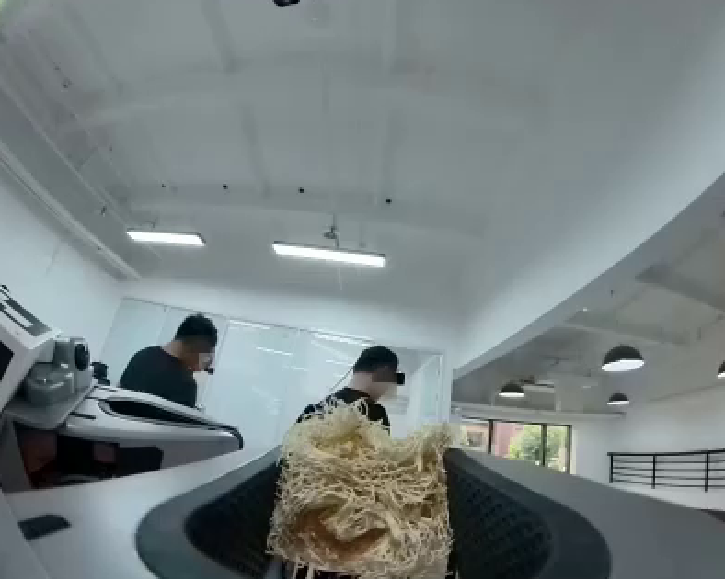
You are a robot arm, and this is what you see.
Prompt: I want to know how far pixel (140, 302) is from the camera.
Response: Around 164.0 in

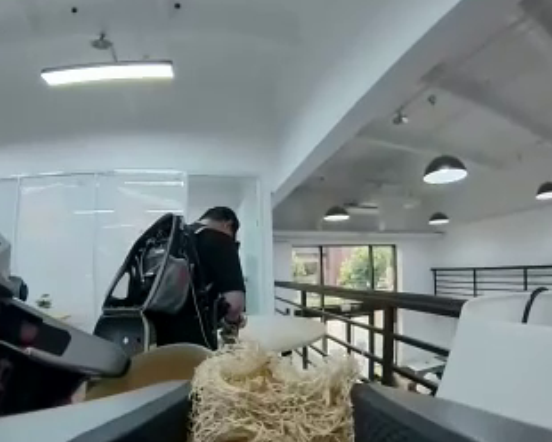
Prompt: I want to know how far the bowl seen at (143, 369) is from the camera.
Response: Around 7.3 in

